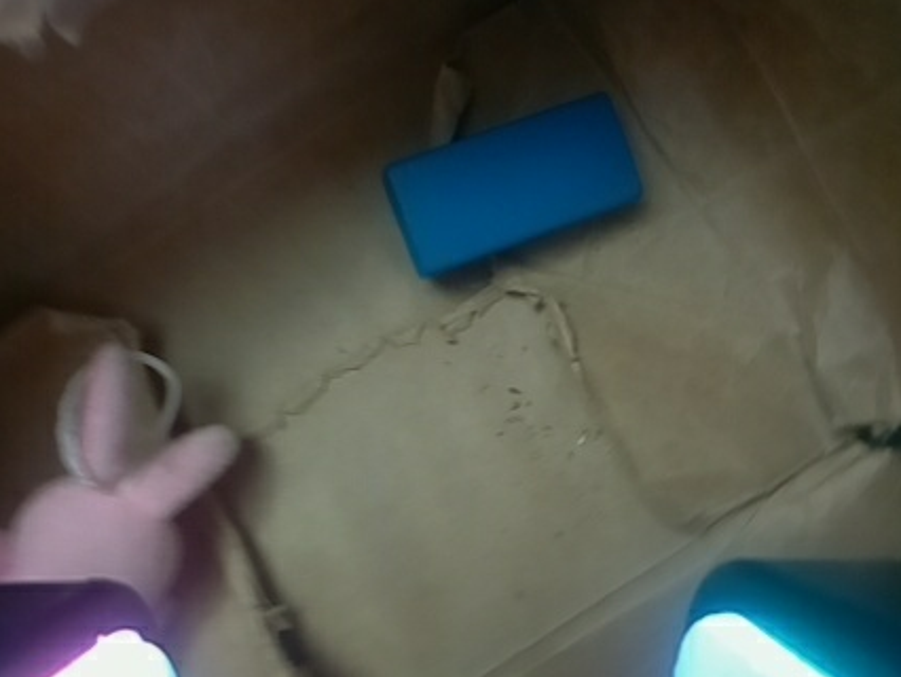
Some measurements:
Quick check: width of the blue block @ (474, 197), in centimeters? 3.1cm
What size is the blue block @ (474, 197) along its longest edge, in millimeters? 64mm
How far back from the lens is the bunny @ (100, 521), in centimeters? 16.4cm
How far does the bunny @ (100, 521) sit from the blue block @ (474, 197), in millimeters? 124mm
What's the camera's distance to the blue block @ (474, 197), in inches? 7.2in
